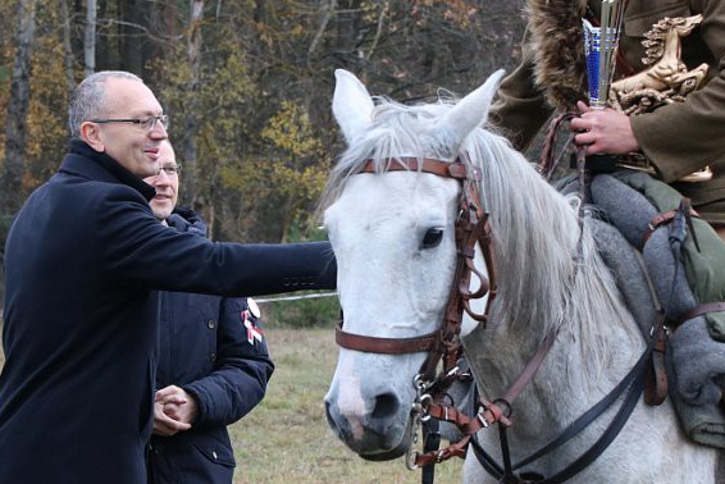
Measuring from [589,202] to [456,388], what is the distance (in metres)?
0.66

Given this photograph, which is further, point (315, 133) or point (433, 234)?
point (315, 133)

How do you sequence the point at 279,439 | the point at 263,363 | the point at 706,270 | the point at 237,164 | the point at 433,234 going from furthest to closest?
the point at 237,164 → the point at 279,439 → the point at 263,363 → the point at 706,270 → the point at 433,234

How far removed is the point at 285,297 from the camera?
1941cm

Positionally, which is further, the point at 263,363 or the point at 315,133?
the point at 315,133

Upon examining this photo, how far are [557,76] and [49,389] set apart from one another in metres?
1.78

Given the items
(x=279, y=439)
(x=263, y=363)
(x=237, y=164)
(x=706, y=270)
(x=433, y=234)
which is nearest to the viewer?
(x=433, y=234)

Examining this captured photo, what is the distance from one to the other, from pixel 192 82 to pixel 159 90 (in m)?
1.12

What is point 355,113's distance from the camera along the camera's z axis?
3.21 meters

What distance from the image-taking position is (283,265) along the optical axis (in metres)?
3.44

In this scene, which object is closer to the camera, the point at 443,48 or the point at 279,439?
the point at 279,439

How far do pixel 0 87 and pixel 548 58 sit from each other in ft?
67.0

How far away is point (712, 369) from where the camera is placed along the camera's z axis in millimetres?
3435

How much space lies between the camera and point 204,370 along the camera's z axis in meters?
4.29

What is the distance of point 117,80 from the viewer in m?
3.80

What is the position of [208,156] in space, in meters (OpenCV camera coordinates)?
(-2.41, -1.33, 20.65)

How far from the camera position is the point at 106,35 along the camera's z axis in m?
24.4

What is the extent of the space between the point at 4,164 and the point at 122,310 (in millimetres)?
18758

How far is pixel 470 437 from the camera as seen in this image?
10.9 ft

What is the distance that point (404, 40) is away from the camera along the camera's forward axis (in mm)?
21269

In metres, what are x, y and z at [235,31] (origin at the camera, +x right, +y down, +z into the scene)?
(-2.06, -3.40, 21.37)

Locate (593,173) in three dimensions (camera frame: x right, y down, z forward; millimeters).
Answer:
(675, -200, 3893)

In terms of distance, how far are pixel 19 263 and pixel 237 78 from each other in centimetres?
1683
